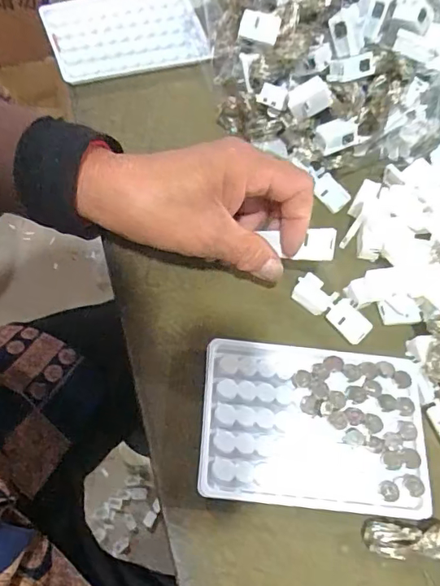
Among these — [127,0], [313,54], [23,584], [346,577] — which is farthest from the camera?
[127,0]

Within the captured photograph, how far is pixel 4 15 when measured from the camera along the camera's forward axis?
117.5 cm

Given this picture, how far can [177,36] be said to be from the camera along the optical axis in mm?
438

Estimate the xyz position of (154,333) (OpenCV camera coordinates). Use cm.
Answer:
(-4.4, 2.8, 31.4)

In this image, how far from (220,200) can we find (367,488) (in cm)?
18.4

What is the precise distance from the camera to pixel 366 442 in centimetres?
29.2

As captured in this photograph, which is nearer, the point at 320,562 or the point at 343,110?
the point at 320,562

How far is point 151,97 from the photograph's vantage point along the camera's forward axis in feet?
1.345

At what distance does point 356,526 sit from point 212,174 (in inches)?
8.40

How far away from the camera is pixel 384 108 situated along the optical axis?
0.347m

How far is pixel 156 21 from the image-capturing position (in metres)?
0.442

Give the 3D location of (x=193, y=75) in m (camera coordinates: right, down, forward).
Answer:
(-0.026, -0.180, 0.424)

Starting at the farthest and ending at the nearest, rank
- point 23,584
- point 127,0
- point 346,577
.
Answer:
point 127,0 > point 23,584 > point 346,577

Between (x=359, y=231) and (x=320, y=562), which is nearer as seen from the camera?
(x=320, y=562)

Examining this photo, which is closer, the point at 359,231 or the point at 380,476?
the point at 380,476

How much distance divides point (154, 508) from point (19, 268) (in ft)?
2.018

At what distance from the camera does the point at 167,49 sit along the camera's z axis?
43.0 cm

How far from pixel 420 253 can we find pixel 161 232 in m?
0.184

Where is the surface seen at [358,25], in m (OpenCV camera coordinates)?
(0.088, -0.174, 0.348)

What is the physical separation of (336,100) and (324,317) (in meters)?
0.152

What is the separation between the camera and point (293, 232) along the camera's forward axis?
307mm

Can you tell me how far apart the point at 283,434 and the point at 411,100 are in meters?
0.255

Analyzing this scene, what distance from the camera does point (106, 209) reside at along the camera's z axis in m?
0.275
